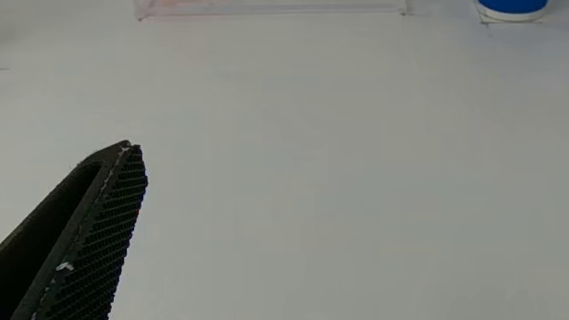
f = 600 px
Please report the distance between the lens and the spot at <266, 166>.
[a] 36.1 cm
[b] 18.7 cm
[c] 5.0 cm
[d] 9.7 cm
[a] 36.1 cm
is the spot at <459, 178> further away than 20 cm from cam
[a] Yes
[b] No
[a] Yes
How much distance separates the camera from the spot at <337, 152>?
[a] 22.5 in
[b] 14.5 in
[b] 14.5 in
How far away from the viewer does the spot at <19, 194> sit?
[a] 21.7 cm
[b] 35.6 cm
[b] 35.6 cm
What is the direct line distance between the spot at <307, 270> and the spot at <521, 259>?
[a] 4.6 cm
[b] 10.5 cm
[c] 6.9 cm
[b] 10.5 cm
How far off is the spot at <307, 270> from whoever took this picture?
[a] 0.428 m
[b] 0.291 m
[b] 0.291 m
